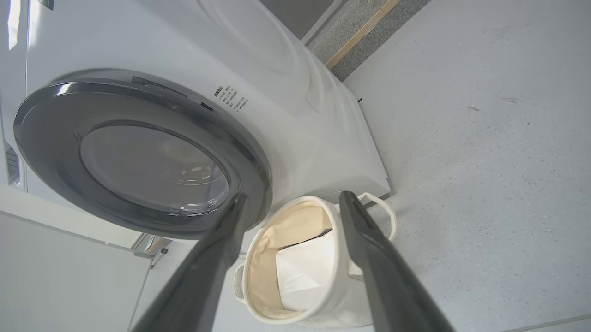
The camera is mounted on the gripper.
**I need to know if the door near x=51, y=133 is closer than 84 centimetres to the camera. True or false?**
True.

**I need to know if point x=138, y=281 is closer than 400 centimetres to the camera. True or false?**
True.

**I need to know if point x=100, y=311 is closer than 300 centimetres to the camera. True or false?**
True.

**I need to know if point x=247, y=186 is closer than 60 centimetres to the camera. True or false?**
True.

**I need to know if point x=480, y=113 is closer than 20 centimetres to the camera. True or false?**
False.

**I need to know if point x=370, y=252 is closer than 20 centimetres to the camera. True or false?**
True.

